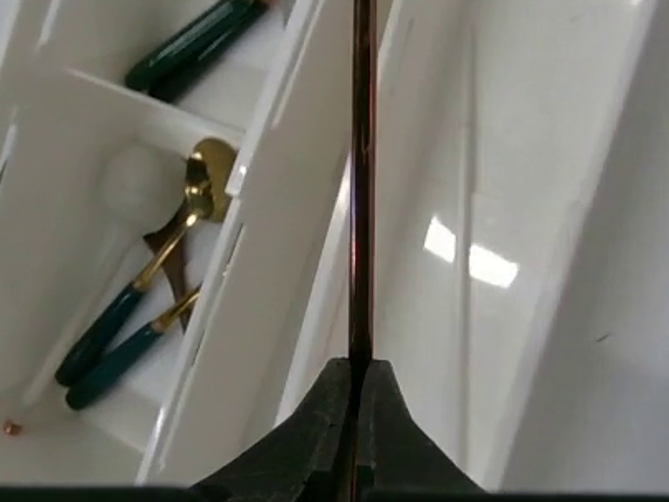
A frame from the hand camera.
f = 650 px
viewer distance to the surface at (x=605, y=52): 28.3 cm.
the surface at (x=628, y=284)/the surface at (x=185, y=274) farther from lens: The surface at (x=185, y=274).
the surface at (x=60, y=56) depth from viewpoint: 32.3 cm.
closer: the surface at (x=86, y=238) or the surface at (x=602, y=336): The surface at (x=602, y=336).
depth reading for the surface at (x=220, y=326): 27.1 cm.
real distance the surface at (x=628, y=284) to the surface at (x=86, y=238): 28.4 cm.
